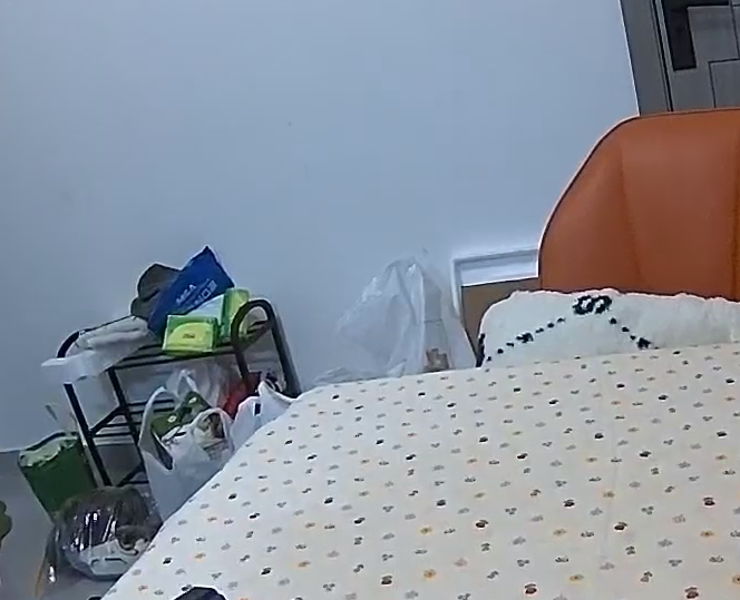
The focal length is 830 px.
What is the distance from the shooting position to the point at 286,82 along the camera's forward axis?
2.016 m

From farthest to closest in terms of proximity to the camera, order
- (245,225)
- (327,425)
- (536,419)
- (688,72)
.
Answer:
1. (245,225)
2. (688,72)
3. (327,425)
4. (536,419)

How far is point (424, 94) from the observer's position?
1.920 meters

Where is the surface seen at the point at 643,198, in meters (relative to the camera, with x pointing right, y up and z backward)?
(0.343, 0.134, -1.015)

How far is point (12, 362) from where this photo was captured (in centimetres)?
263.1

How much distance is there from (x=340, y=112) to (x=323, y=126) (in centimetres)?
5.5

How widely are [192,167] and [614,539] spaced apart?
1899mm

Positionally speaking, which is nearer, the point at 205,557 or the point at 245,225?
the point at 205,557

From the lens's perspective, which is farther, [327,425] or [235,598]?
[327,425]

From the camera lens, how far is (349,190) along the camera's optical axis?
2.057 meters

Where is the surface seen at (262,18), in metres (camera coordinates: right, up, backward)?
(-0.280, 0.700, -1.982)

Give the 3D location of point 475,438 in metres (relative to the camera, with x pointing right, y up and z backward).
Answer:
(0.079, -0.105, -0.623)

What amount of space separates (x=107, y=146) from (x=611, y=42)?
1.362 meters

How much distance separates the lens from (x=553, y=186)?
189.1 cm

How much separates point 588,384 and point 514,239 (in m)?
1.327

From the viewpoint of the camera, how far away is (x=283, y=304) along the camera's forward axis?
2218 mm

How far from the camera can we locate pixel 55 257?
2.426 meters

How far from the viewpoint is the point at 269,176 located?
2111 millimetres

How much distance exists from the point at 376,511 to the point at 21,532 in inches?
85.35

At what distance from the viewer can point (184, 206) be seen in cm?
221.9

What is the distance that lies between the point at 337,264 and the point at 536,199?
537mm

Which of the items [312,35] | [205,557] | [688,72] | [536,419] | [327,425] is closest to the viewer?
[205,557]

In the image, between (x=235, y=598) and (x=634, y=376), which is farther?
(x=634, y=376)
